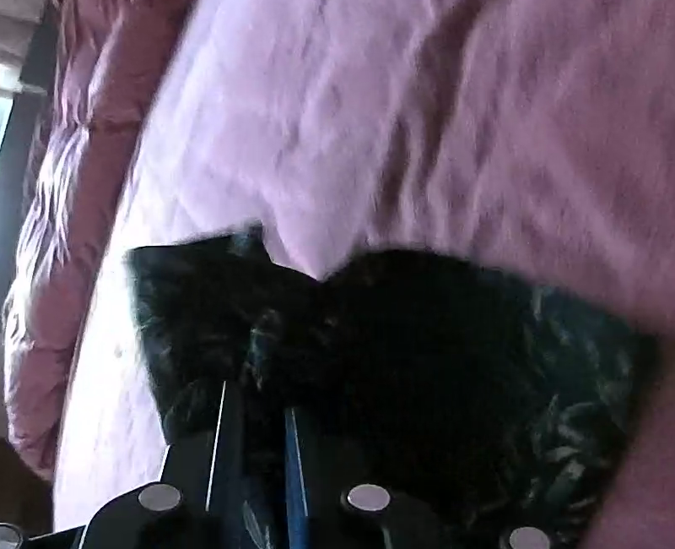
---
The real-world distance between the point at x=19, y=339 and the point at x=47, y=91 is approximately 102.9 cm.
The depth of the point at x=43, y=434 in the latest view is 123.5 cm.
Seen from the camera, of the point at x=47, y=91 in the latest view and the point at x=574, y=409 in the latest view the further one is the point at x=47, y=91 in the latest view.
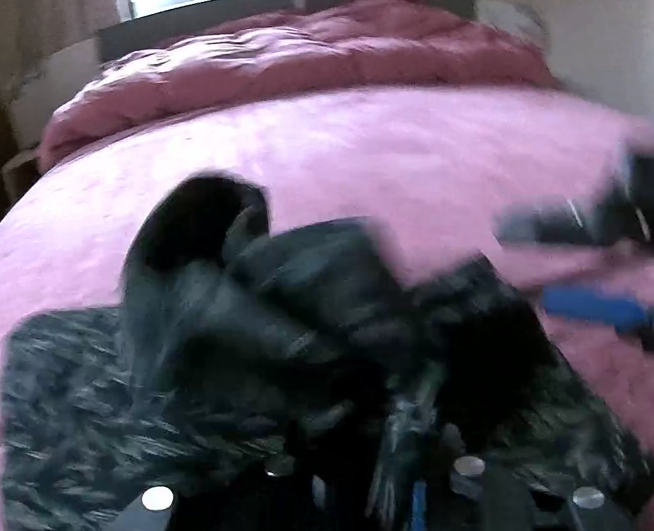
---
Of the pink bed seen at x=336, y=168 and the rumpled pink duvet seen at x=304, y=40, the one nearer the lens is the pink bed.
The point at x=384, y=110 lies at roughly 81.3 cm from the camera.
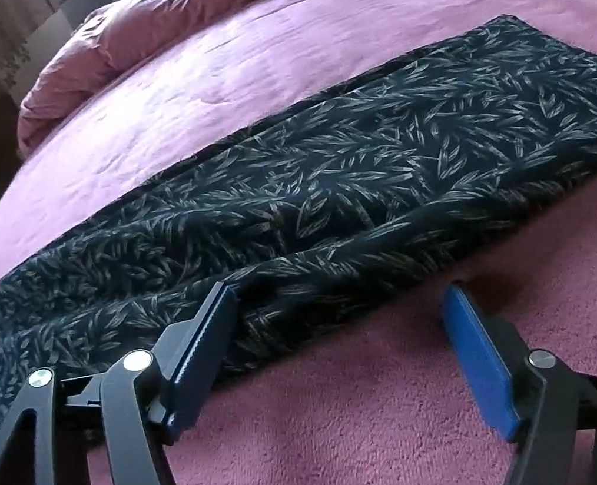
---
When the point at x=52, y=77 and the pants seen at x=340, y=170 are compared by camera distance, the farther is the point at x=52, y=77.
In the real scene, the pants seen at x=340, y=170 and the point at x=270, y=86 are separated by 18.3 cm, point to point.
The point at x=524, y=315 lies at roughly 9.8 cm from the camera.
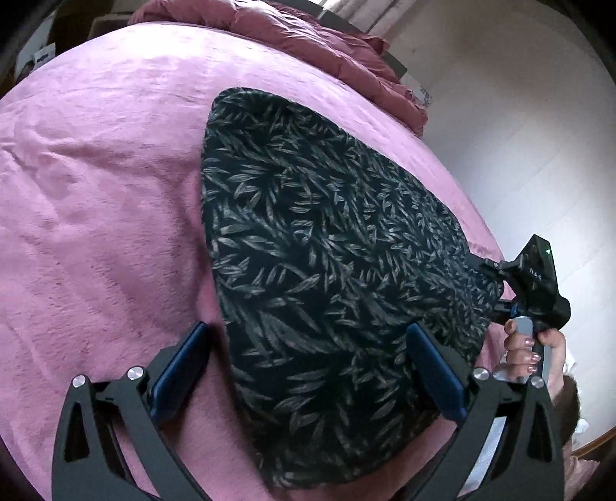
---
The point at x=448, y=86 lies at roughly 178.9 cm from the camera.
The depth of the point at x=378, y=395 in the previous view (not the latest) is 10.5 cm.
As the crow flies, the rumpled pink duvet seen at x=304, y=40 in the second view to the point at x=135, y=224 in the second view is 109.9 cm.
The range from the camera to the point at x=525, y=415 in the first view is 11.9 cm.
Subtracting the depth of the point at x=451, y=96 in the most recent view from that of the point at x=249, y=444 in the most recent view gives -170.3 cm.
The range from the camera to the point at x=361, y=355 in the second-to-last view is 11.6 cm.
